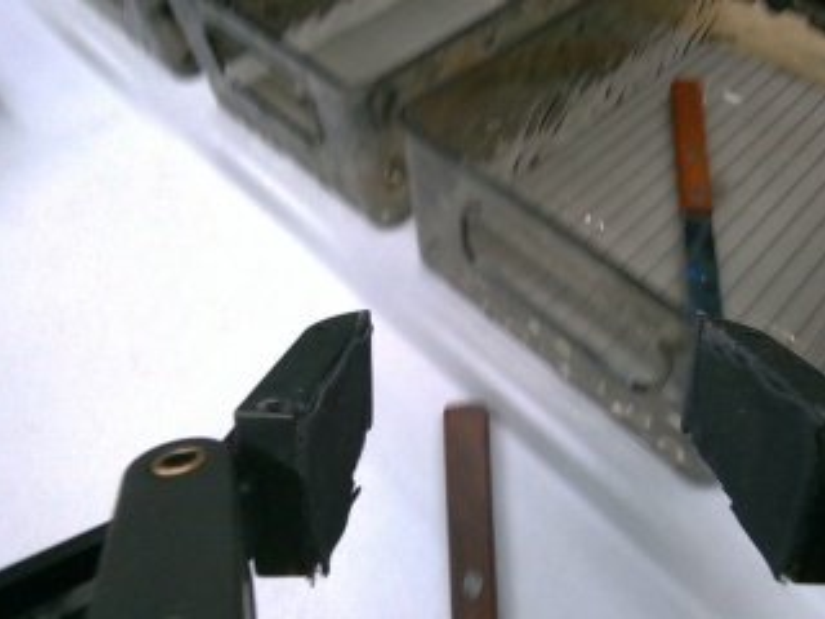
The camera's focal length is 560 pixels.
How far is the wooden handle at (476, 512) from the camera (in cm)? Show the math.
Real size: about 1.4 cm
Edges: (450, 514), (491, 512)
Apparent size = sqrt((491 - 450)^2 + (514 - 512)^2) = 41 px
Distance from the camera = focal length * real size / apparent size = 560 * 1.4 / 41 = 19.1 cm
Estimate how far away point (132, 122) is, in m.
0.313
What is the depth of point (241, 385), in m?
0.219
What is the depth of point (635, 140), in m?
0.292
